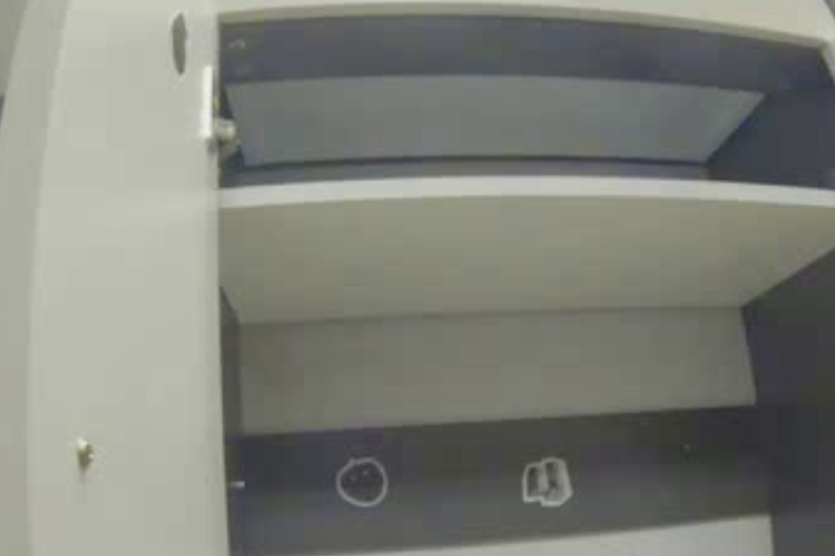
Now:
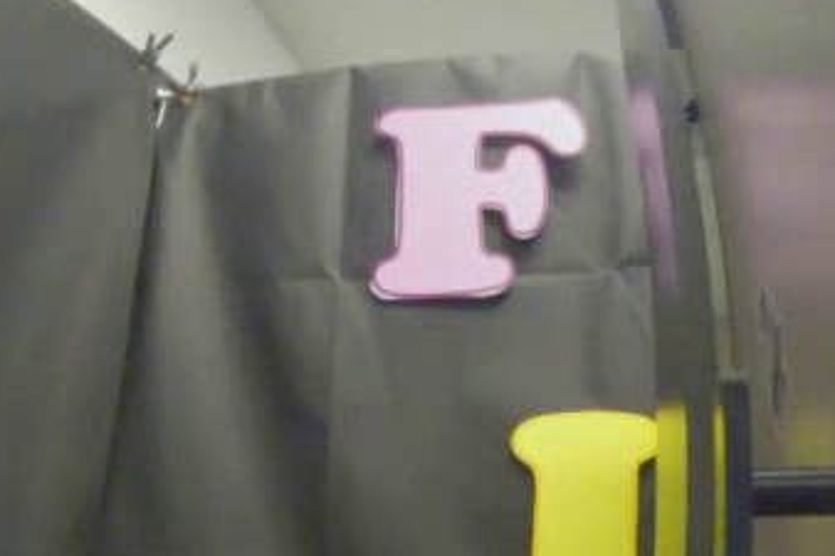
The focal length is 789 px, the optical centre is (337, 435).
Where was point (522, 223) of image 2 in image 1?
hidden
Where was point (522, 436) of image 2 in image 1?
hidden
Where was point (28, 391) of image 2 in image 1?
out of view
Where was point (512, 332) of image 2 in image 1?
hidden
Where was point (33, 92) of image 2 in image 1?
out of view
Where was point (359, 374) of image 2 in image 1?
out of view
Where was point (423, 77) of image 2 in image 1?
hidden
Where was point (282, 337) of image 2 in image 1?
out of view
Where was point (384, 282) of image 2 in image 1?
hidden
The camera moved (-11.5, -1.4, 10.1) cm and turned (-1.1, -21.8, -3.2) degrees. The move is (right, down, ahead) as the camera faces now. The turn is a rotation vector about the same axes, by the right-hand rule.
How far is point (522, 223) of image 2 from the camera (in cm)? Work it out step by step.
Same point in image 1: hidden, so can't triangulate
Estimated depth ≈ 121.4 cm
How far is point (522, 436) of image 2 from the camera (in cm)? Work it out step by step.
Same point in image 1: hidden, so can't triangulate
Estimated depth ≈ 111.1 cm
